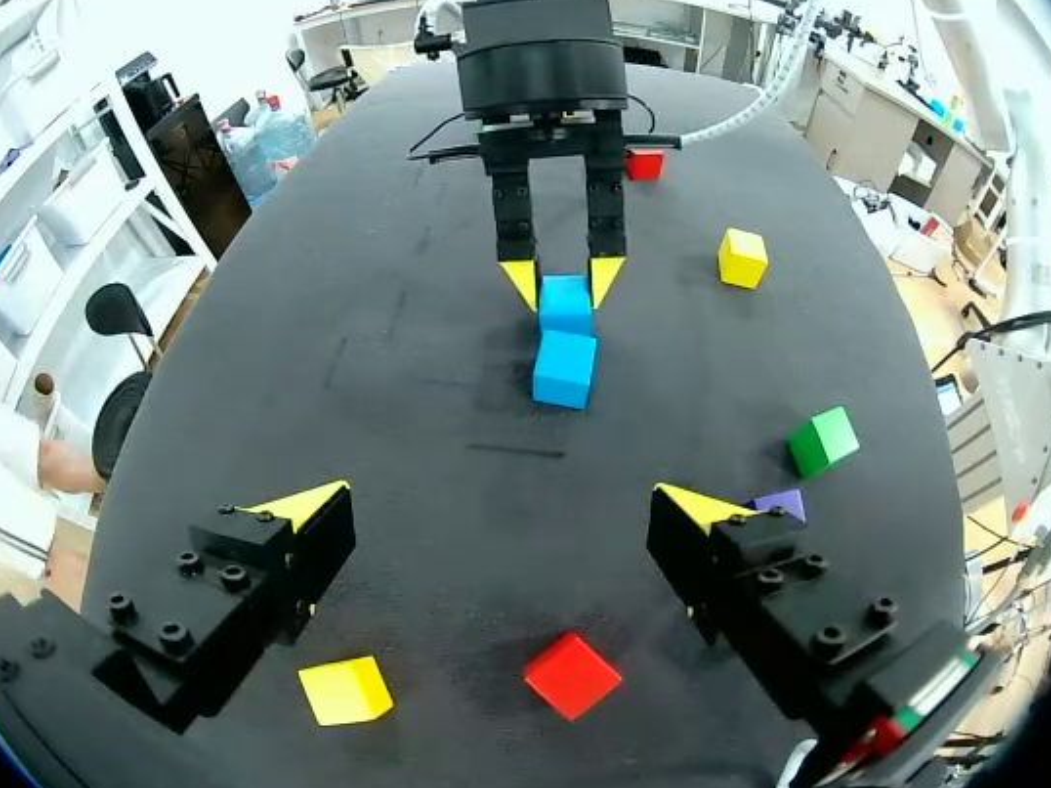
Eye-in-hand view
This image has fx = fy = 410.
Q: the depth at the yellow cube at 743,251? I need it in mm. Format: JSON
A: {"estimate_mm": 254}
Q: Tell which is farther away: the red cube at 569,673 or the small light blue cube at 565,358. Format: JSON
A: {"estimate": "small light blue cube"}
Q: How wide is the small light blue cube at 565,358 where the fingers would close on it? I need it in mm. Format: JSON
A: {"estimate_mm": 29}
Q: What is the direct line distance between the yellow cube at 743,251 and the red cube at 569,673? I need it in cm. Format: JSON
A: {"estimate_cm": 28.0}
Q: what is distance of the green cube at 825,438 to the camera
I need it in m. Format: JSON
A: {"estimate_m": 0.172}
